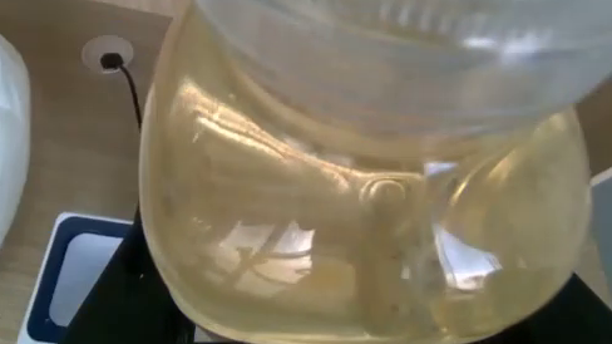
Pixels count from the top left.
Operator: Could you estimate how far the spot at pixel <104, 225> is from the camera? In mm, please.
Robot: 304
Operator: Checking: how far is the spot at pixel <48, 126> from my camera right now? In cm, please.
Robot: 40
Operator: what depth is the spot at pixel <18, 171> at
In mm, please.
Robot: 312
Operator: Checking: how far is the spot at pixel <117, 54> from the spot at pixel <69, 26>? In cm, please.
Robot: 7
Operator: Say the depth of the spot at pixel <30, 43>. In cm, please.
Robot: 44
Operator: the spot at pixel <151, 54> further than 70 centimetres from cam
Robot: No.
